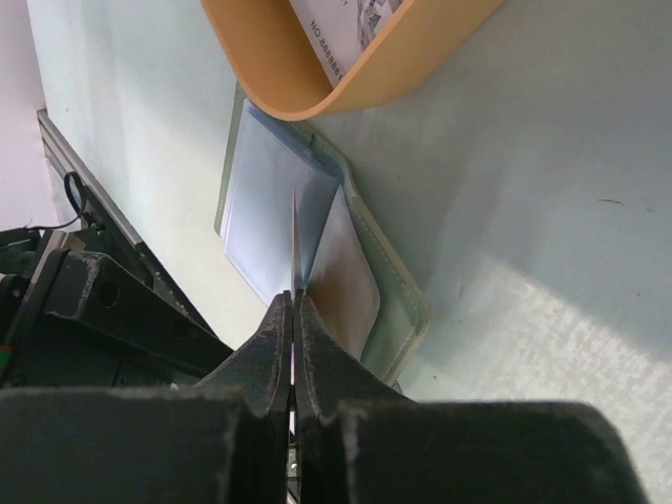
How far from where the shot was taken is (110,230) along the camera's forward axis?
464mm

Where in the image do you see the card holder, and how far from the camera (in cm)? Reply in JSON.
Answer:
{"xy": [397, 307], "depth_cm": 18.2}

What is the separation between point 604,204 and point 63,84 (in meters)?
0.561

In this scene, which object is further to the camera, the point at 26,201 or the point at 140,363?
the point at 26,201

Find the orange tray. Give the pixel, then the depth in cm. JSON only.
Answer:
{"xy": [269, 64], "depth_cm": 15.6}

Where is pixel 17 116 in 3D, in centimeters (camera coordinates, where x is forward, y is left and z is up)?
(61.5, 46.3, 19.7)

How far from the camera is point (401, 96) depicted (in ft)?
0.486

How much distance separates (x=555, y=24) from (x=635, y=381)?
98mm

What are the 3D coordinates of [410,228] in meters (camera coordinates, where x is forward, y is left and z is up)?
(0.175, -0.028, 0.009)

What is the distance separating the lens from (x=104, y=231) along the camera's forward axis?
476 mm

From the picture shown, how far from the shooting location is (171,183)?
1.102 feet

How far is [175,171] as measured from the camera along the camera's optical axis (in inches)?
12.72

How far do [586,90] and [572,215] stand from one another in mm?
33

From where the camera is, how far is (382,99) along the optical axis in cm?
14.1

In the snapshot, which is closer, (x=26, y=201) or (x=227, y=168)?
(x=227, y=168)

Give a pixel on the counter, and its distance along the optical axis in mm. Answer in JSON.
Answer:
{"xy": [584, 231], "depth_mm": 130}

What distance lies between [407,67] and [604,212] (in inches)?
2.56

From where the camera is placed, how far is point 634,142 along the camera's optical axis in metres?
0.116

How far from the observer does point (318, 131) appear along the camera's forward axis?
0.198 m

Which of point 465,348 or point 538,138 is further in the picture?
point 465,348
